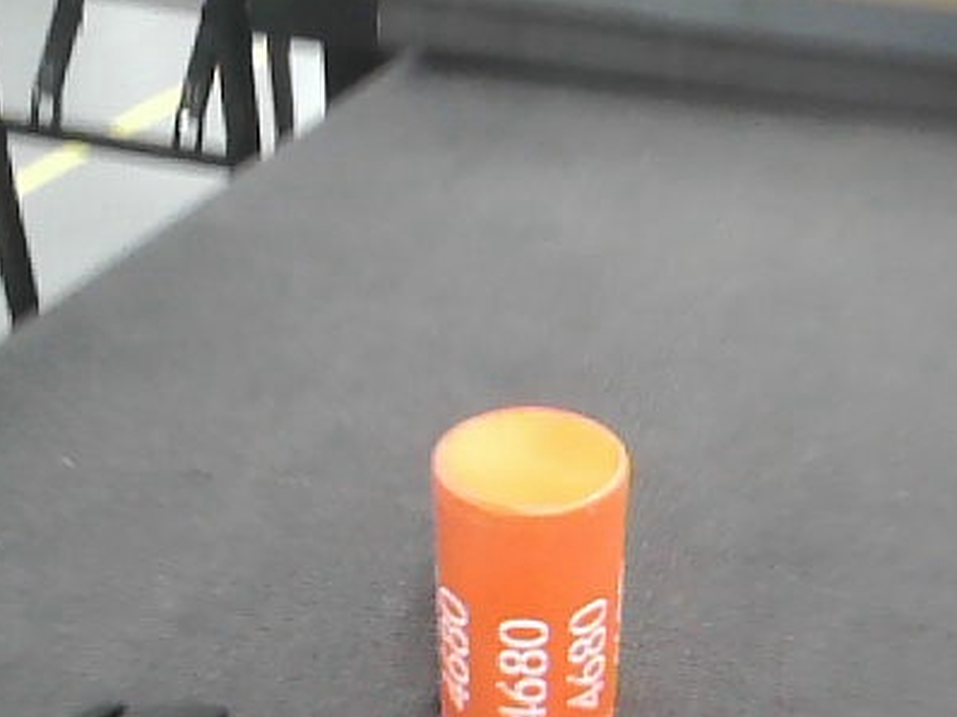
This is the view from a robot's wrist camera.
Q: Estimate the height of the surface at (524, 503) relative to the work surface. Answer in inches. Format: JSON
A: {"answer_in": 3.1}
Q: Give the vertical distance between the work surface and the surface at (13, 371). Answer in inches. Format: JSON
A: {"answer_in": 0.0}
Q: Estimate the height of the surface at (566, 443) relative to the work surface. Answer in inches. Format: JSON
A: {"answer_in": 3.1}
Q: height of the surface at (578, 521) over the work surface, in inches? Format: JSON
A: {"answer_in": 2.9}
